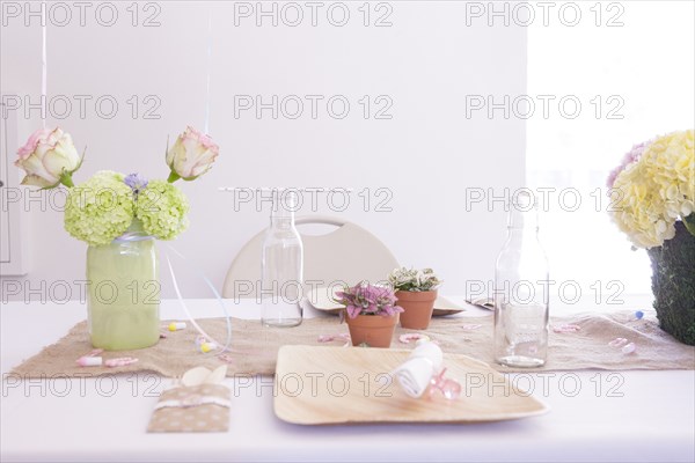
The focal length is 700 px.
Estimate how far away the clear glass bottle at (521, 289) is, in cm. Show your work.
Edge pixels: (522, 188), (521, 367)
Actual size ≈ 25.3 cm
Apparent size = √((522 - 521)² + (367 - 188)²) = 179 px
Distance from the camera = focal length · actual size / apparent size = 700 · 25.3 / 179 = 98.9 cm
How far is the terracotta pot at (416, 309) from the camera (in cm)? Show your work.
Edge pixels: (395, 295), (437, 295)
Actual size ≈ 6.7 cm
Apparent size = 437 - 395 = 42 px
Distance from the camera = focal length · actual size / apparent size = 700 · 6.7 / 42 = 111.7 cm
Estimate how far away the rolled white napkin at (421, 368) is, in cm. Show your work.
Edge pixels: (439, 347), (402, 390)
Actual size ≈ 5.9 cm
Apparent size = √((439 - 402)² + (390 - 347)²) = 57 px
Distance from the camera = focal length · actual size / apparent size = 700 · 5.9 / 57 = 72.5 cm
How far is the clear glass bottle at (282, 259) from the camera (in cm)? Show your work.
Edge pixels: (282, 191), (281, 327)
Actual size ≈ 24.0 cm
Apparent size = √((282 - 281)² + (327 - 191)²) = 136 px
Distance from the camera = focal length · actual size / apparent size = 700 · 24.0 / 136 = 123.5 cm
